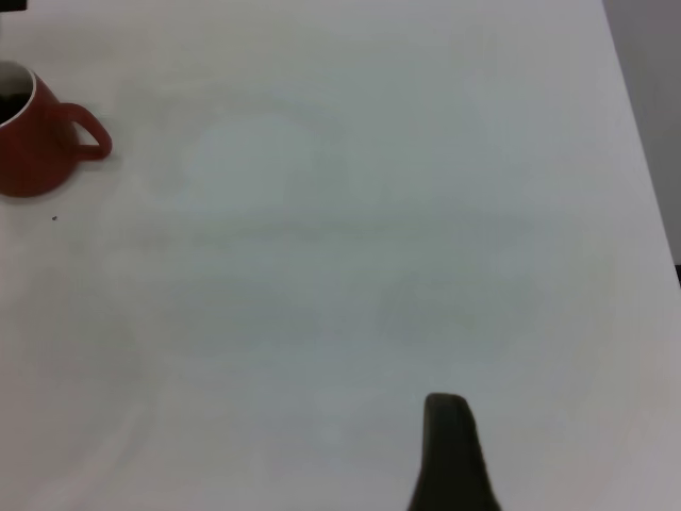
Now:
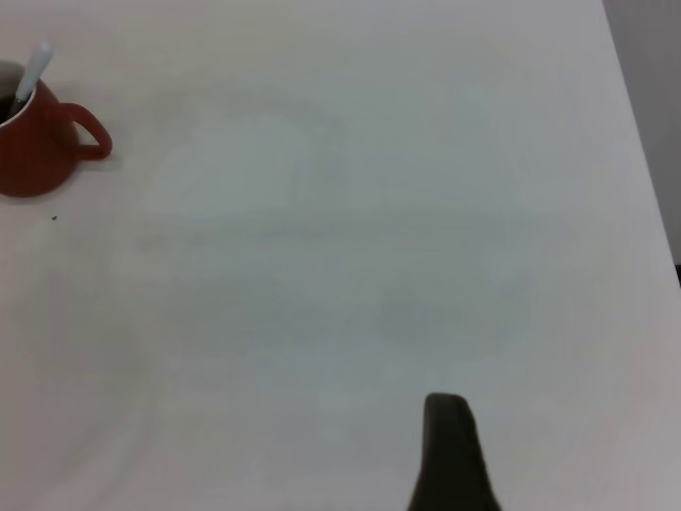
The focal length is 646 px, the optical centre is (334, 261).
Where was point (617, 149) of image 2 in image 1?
[617, 150]
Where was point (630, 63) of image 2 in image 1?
[630, 64]
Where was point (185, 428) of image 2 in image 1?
[184, 428]
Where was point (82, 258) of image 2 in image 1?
[81, 258]
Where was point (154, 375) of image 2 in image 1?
[154, 375]
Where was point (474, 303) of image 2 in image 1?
[473, 304]
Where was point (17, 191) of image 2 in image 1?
[17, 190]
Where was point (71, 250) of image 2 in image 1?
[71, 250]
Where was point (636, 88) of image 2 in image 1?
[636, 90]
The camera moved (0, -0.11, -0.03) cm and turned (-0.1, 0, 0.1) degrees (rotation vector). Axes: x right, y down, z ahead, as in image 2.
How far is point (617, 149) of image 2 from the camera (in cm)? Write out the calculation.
In image 1: (617, 150)
Lens distortion: small
Without the rotation = (617, 150) rotated by (0.1, 0, -0.1) degrees = (617, 148)
Parallax in y = 148 - 149 = -1 px, too small to triangulate
Depth by eye: about 61.2 cm
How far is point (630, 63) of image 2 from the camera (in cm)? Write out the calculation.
In image 1: (630, 64)
Lens distortion: small
Without the rotation = (630, 64) rotated by (0.1, 0, -0.1) degrees = (630, 62)
Parallax in y = 62 - 63 = -1 px, too small to triangulate
Depth by eye: about 82.4 cm
